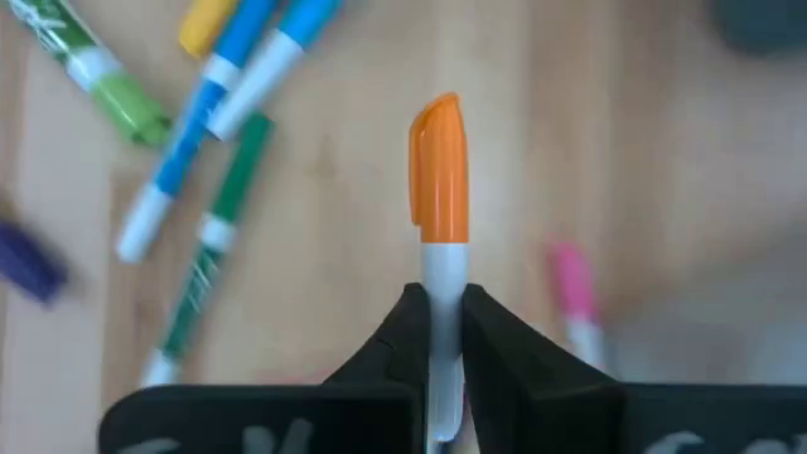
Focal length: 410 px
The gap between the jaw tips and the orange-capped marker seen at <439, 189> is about 3 centimeters.
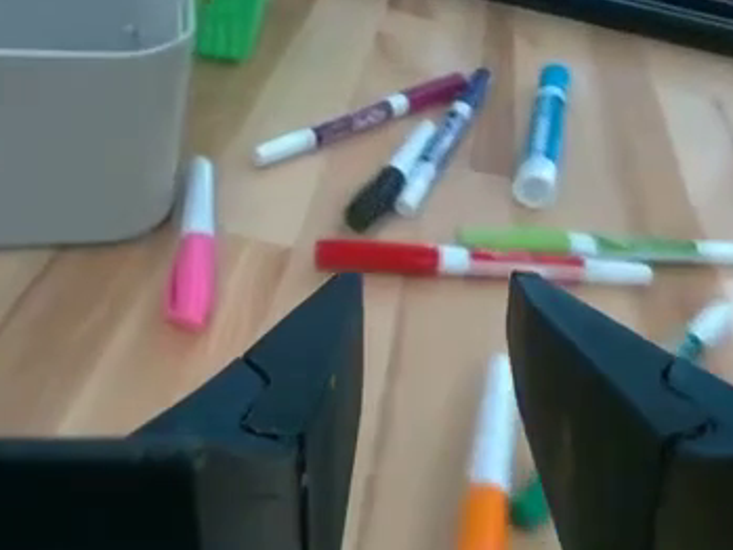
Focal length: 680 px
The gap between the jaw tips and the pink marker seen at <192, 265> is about 14 centimeters.
